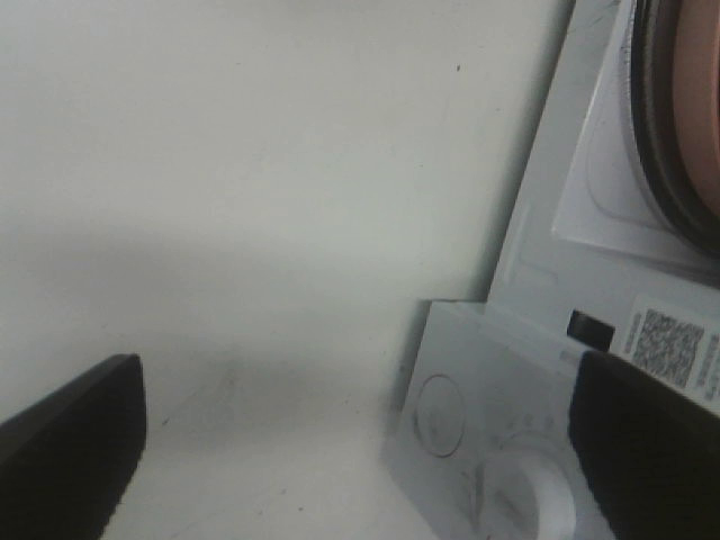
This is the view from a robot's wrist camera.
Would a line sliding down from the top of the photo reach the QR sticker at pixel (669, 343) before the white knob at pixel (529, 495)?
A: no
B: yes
B
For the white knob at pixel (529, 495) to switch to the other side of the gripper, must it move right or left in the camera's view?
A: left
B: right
A
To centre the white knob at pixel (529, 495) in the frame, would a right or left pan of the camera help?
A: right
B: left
A
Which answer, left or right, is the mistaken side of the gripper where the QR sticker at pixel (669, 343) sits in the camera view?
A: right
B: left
B
